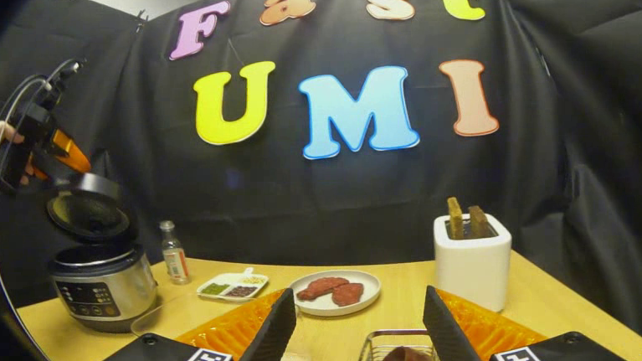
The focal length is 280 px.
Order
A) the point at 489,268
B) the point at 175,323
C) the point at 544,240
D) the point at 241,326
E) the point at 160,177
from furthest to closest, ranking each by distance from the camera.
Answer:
the point at 160,177
the point at 544,240
the point at 175,323
the point at 489,268
the point at 241,326

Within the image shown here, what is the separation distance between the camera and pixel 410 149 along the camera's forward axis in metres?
0.764

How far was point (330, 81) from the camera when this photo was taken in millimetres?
808

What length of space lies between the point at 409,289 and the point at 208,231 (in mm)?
696

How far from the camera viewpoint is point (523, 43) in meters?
0.652

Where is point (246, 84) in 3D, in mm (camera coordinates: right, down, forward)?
(-269, -375, 854)

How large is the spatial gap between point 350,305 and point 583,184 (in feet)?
2.470

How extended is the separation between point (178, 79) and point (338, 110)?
0.684 metres

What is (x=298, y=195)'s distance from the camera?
817 millimetres

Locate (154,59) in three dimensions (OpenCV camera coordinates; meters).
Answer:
(-0.790, -0.609, 0.927)

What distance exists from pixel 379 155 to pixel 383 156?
0.51 inches

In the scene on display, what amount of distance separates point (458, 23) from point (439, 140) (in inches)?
21.87

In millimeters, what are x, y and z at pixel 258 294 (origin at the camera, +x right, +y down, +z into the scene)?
(-157, 302, 570)

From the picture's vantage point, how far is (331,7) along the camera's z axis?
2.700 feet

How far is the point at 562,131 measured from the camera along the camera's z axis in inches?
22.86

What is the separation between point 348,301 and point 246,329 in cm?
42.2

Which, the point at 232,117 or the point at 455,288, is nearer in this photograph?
the point at 455,288

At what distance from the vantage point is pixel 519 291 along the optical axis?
0.365 meters

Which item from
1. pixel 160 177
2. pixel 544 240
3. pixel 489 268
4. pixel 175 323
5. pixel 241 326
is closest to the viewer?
pixel 241 326

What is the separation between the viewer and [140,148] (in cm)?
90.8

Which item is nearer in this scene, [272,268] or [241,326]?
[241,326]

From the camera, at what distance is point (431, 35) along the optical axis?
0.763 metres

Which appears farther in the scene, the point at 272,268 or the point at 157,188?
the point at 157,188
